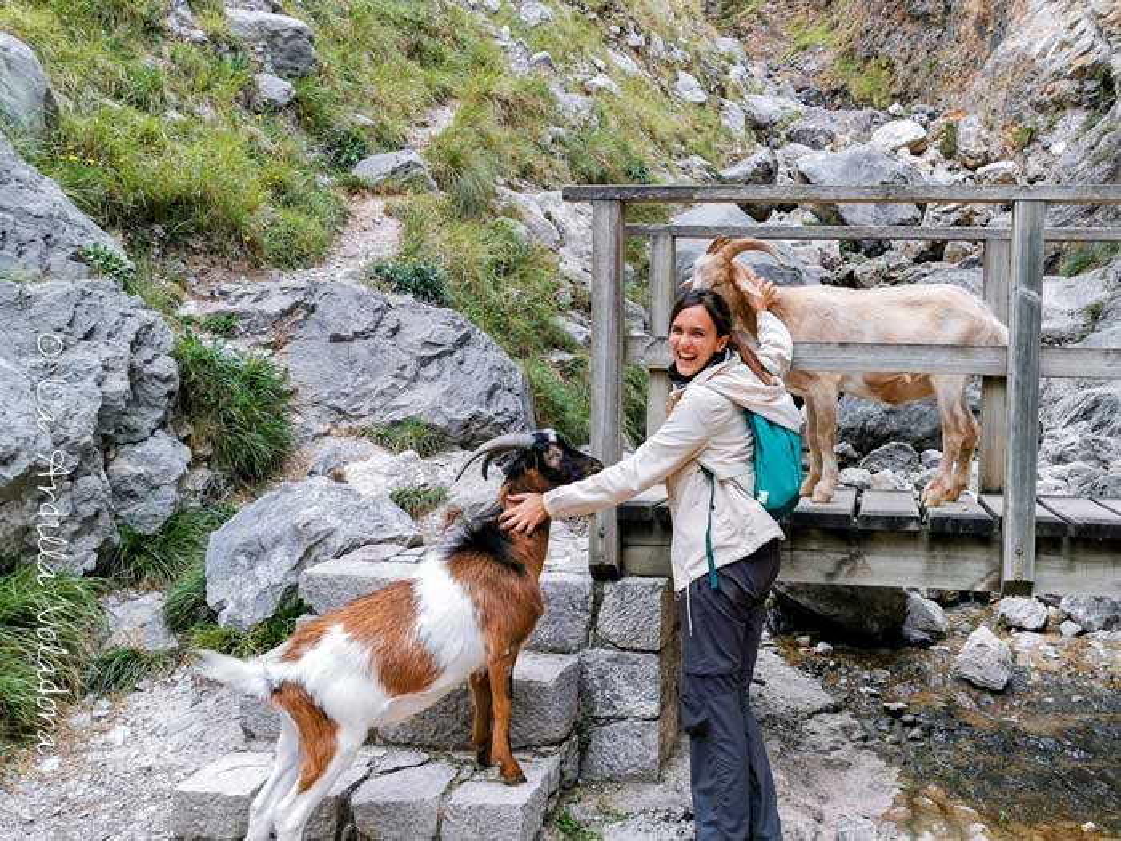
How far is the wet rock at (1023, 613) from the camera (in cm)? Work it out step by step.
Edge pixels: (997, 611), (1049, 615)
Physical size ≈ 37.9 cm
Size in the image = √((1049 - 997)² + (615 - 611)²) = 52 px
Focal length ≈ 1000 px
Depth = focal length · physical size / size in the image = 1000 · 37.9 / 52 = 728.8 cm
